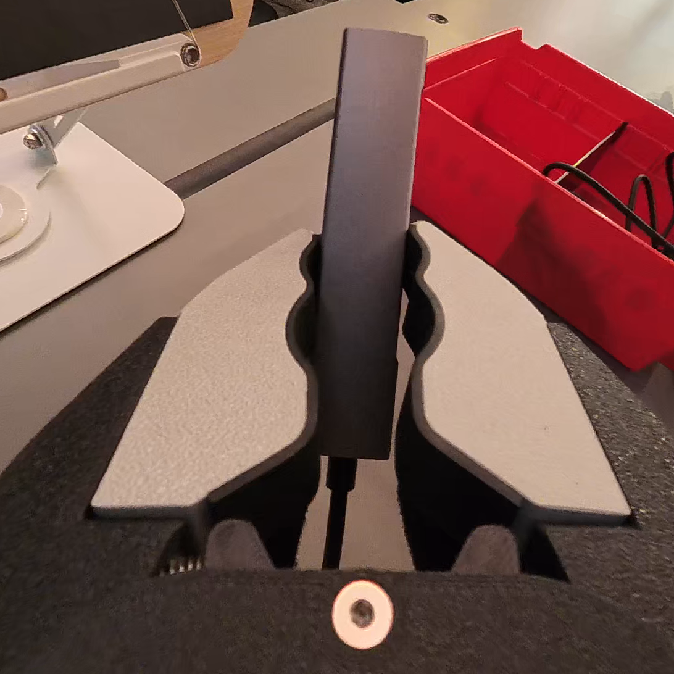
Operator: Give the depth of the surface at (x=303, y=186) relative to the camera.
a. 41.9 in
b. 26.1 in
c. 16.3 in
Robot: c.
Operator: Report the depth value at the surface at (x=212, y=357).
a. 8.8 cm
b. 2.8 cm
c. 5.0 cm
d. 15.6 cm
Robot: a.
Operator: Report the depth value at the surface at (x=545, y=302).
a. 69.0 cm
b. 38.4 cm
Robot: b.
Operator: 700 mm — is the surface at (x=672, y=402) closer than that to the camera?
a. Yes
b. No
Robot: a.
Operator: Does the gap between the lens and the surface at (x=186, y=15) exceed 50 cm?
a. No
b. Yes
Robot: a.
